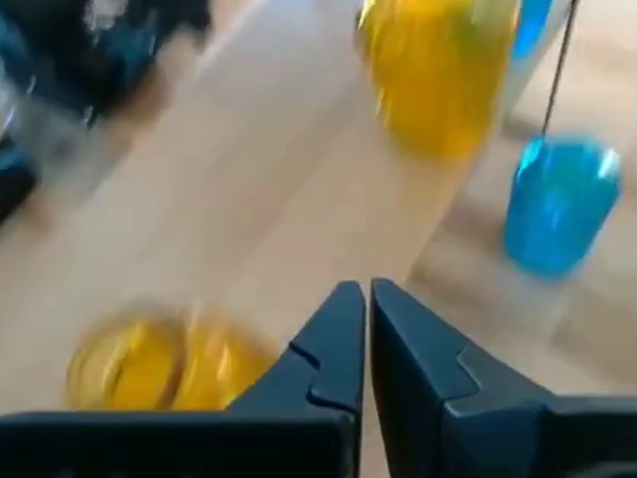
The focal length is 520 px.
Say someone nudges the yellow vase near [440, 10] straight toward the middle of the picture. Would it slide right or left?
left
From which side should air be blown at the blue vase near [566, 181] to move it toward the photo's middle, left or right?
right
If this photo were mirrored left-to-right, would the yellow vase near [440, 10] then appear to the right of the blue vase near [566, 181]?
yes
